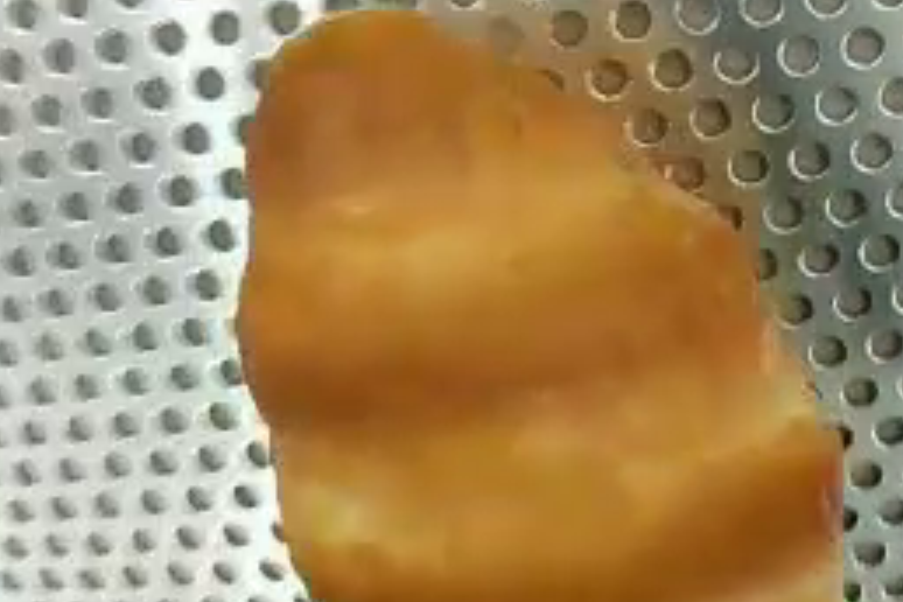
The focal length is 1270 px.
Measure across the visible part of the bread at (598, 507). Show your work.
True span ≈ 4.8 cm
Opposite edges: (306, 576), (837, 452)
Span in pixels = sqrt((837 - 306)^2 + (576 - 452)^2) = 545 px
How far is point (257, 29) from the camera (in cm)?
15.8
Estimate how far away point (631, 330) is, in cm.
10.1
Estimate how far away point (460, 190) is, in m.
0.100
